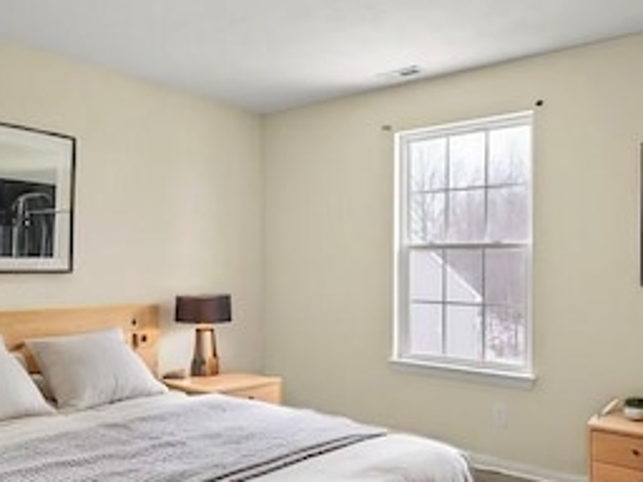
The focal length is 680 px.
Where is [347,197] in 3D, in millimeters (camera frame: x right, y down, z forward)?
(171, -307, 4982)

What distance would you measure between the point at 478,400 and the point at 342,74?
2.24m

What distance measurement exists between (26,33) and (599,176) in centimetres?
324

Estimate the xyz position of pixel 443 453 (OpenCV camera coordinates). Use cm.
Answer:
(49, 88, 282)

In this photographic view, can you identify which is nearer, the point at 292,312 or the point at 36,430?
the point at 36,430

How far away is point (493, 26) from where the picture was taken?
3667 millimetres

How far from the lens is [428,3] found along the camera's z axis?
3.35 meters

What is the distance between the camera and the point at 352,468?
2.54 m

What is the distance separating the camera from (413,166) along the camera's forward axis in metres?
4.80

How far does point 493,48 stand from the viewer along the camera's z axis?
4.03 metres

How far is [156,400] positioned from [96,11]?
2.01 meters

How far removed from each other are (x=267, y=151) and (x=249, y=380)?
6.26ft

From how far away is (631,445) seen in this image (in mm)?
3241

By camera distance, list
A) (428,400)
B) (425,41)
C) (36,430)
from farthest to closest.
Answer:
(428,400) > (425,41) > (36,430)

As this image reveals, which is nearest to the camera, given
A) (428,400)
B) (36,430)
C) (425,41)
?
(36,430)

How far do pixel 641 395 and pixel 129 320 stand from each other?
3003 millimetres

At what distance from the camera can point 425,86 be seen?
4.64 meters

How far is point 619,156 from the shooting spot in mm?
3898

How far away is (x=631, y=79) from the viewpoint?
386 centimetres

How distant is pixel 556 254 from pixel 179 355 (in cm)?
255

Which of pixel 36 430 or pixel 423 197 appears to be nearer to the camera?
pixel 36 430

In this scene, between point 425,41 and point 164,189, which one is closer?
point 425,41

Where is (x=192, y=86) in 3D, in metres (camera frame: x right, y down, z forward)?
(-0.90, -1.05, 4.69)
